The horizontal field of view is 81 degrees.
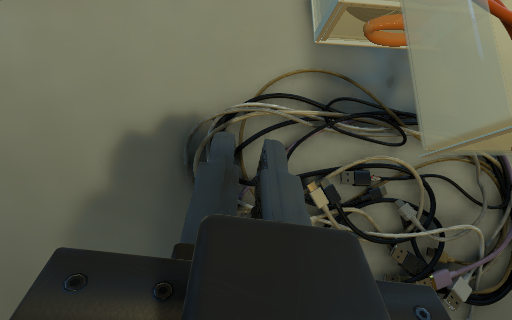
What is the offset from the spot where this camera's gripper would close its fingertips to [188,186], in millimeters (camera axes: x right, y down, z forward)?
(-54, 24, 106)

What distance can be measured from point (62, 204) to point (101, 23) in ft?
0.563

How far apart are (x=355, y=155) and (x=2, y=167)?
1.021 ft

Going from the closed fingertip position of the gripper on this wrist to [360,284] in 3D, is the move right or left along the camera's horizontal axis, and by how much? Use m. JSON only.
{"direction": "right", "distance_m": 0.023}

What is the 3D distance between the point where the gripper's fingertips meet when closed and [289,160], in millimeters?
131

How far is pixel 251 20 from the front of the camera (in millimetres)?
309

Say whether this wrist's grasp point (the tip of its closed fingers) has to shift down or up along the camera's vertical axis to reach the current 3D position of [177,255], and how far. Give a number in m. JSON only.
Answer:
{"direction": "down", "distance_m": 0.027}

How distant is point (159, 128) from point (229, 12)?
0.466 feet

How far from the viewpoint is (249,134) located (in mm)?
283

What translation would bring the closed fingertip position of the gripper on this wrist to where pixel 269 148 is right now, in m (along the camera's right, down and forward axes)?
(0.012, -0.005, -0.015)

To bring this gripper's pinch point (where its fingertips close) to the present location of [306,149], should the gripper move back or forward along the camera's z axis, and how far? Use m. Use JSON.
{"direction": "forward", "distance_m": 0.130}

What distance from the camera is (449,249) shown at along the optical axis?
11.38 inches

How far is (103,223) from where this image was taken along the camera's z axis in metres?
0.248

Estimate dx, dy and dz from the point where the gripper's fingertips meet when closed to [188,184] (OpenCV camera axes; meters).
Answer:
(-0.054, 0.023, 0.106)

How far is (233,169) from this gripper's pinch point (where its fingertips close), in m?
0.035

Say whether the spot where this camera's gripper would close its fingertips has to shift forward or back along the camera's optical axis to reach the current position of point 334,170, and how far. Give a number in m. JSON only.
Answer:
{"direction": "forward", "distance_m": 0.124}

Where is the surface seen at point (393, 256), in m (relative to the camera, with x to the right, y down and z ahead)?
(0.123, 0.086, 0.267)

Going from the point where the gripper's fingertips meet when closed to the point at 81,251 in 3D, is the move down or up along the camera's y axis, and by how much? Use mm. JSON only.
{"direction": "down", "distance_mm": 22}

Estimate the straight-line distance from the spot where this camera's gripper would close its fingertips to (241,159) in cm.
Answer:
11.5

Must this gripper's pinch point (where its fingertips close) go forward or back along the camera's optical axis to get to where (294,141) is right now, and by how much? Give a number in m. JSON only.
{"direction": "forward", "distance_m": 0.130}
